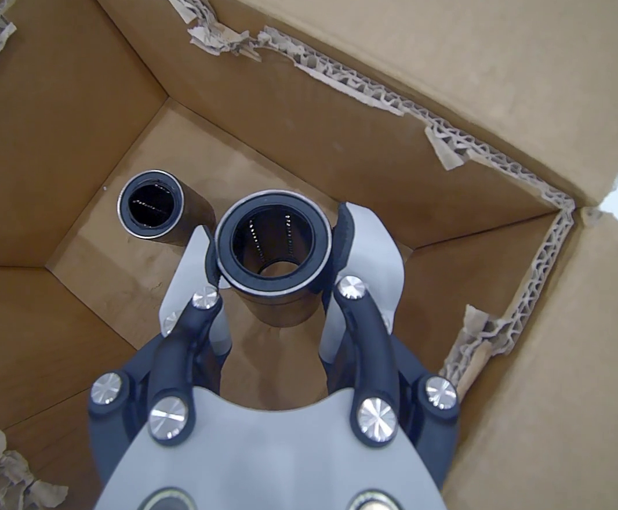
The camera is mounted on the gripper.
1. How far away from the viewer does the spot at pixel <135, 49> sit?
189mm
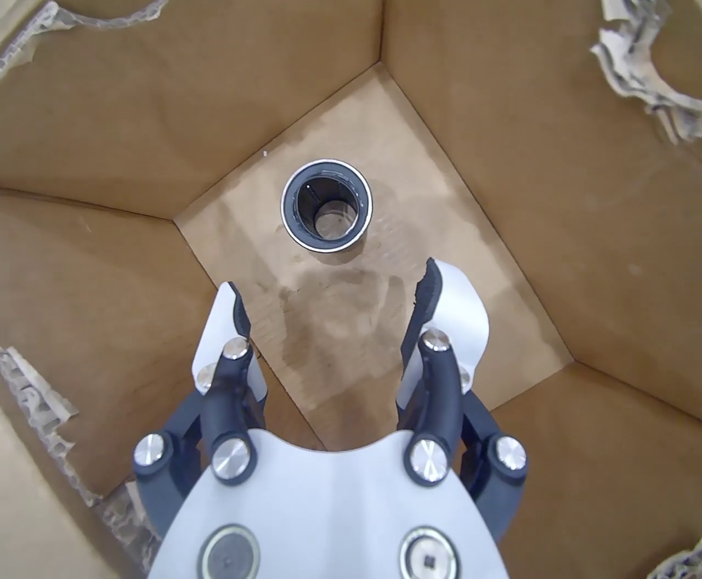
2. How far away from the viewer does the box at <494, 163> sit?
154mm
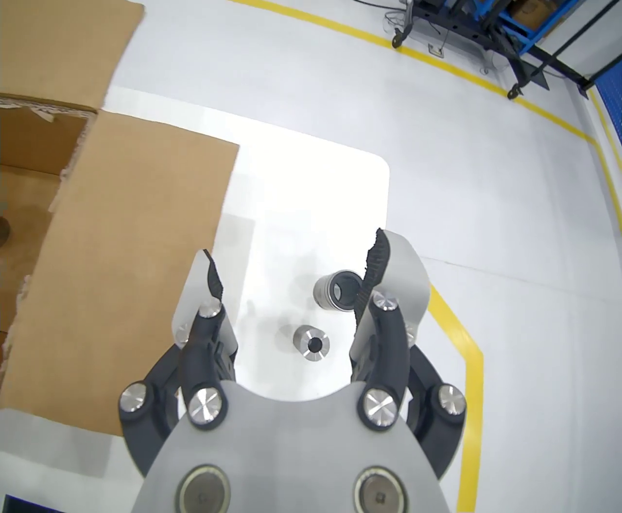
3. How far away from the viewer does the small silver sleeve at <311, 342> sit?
286mm
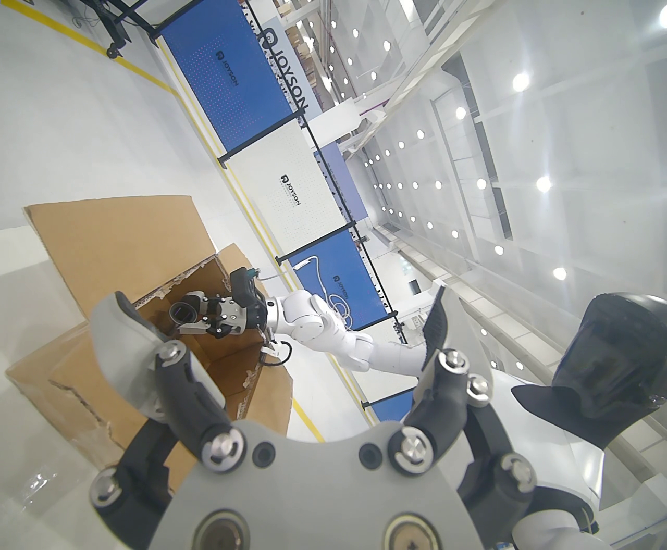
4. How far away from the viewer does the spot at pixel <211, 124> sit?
2867mm
